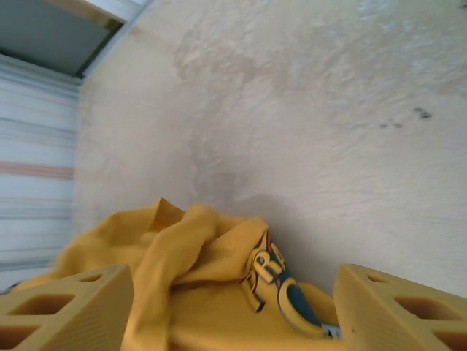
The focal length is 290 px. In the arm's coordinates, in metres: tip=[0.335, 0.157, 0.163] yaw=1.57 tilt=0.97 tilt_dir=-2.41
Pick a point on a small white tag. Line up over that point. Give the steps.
Small white tag: pixel (333, 332)
Spot straight below the gripper: (386, 252)
Error right in the image ≈ -0.024 m
Error up in the image ≈ -0.048 m
Image right, in the arm's axes = (cos(yaw), sin(yaw)) = (cos(1.57), sin(1.57)) = (0.001, 1.000)
Image up, in the arm's axes = (-sin(yaw), cos(yaw)) = (-1.000, 0.001)
Move = error right × image right + error up × image up = -0.024 × (0.001, 1.000) + (-0.048) × (-1.000, 0.001) = (0.048, -0.024) m
Goal = tip + move = (0.335, 0.157) + (0.048, -0.024) = (0.383, 0.133) m
Length of the move = √(0.048² + (-0.024)²) = 0.054 m
Lined up before moving (within 0.02 m)? 0.054 ≥ 0.02, so no
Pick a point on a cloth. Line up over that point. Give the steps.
Cloth: pixel (216, 289)
Spot straight below the gripper: (386, 252)
Error right in the image ≈ -0.099 m
Error up in the image ≈ -0.028 m
Image right, in the arm's axes = (cos(yaw), sin(yaw)) = (cos(1.57), sin(1.57)) = (0.001, 1.000)
Image up, in the arm's axes = (-sin(yaw), cos(yaw)) = (-1.000, 0.001)
Move = error right × image right + error up × image up = -0.099 × (0.001, 1.000) + (-0.028) × (-1.000, 0.001) = (0.028, -0.099) m
Goal = tip + move = (0.335, 0.157) + (0.028, -0.099) = (0.363, 0.058) m
Length of the move = √(0.028² + (-0.099)²) = 0.103 m
Lined up before moving (within 0.02 m)? 0.103 ≥ 0.02, so no
